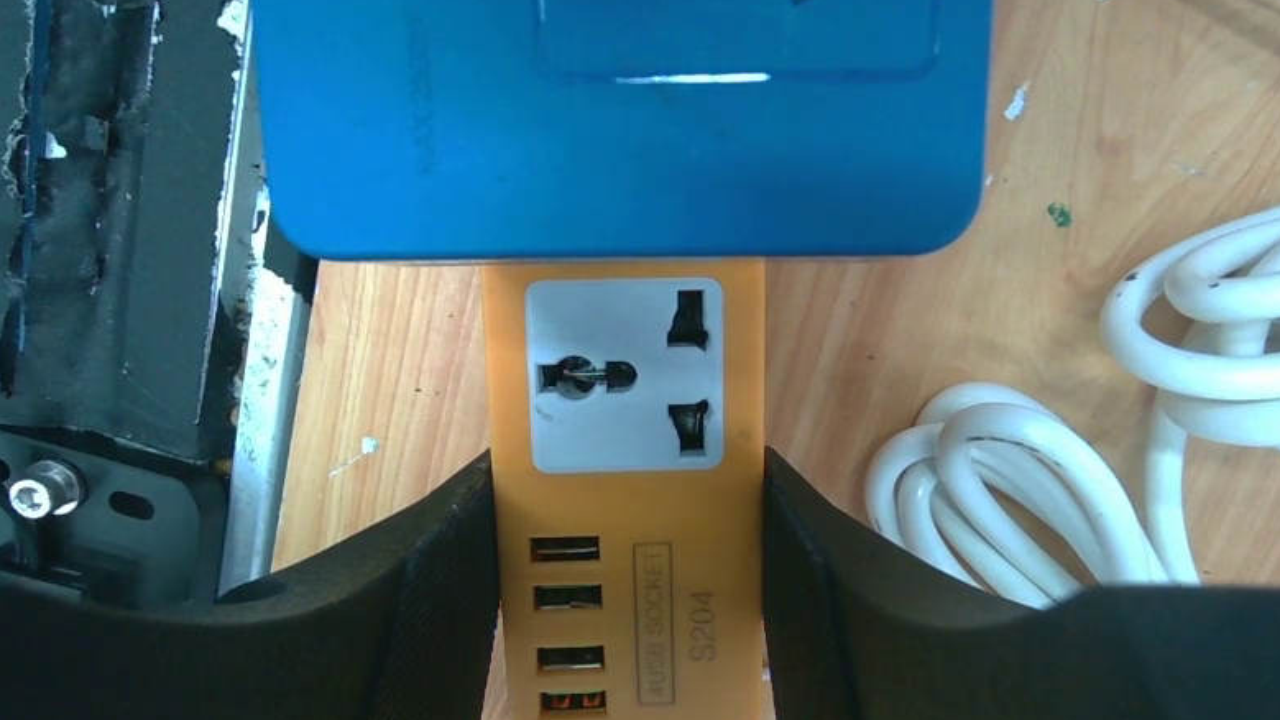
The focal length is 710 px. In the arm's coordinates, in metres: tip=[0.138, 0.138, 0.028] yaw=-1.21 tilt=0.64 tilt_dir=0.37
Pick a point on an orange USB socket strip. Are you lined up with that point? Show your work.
Orange USB socket strip: pixel (626, 341)
Where the gripper would land, going straight down: (634, 462)
Error right in the image ≈ 0.000 m
Error up in the image ≈ 0.031 m
Image right, in the arm's axes = (cos(yaw), sin(yaw)) = (cos(-1.21), sin(-1.21)) = (0.353, -0.936)
Image up, in the arm's axes = (-sin(yaw), cos(yaw)) = (0.936, 0.353)
Move = error right × image right + error up × image up = 0.000 × (0.353, -0.936) + 0.031 × (0.936, 0.353) = (0.029, 0.011) m
Goal = tip + move = (0.138, 0.138) + (0.029, 0.011) = (0.167, 0.149) m
Distance to move = √(0.029² + 0.011²) = 0.031 m
Lined up (within 0.02 m)? 0.031 ≥ 0.02, so no
